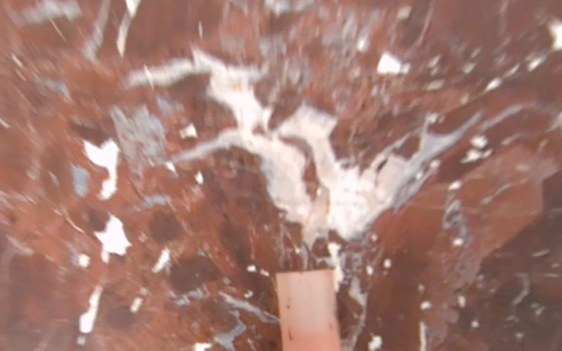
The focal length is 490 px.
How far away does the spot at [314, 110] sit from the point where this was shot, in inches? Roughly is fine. 6
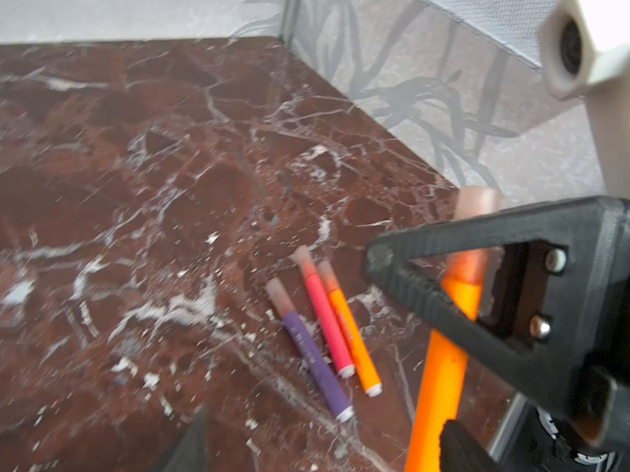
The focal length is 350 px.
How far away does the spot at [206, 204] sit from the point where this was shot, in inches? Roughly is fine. 16
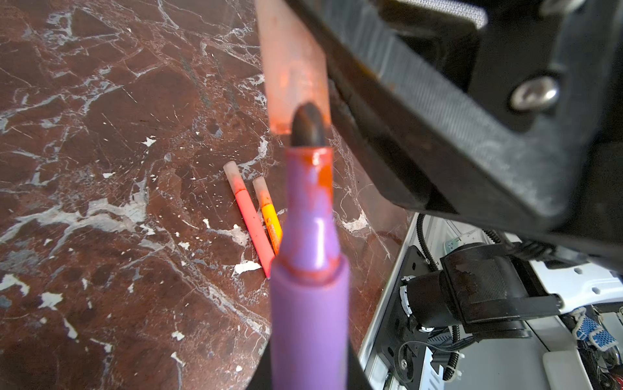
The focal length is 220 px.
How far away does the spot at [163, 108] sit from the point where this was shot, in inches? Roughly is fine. 10
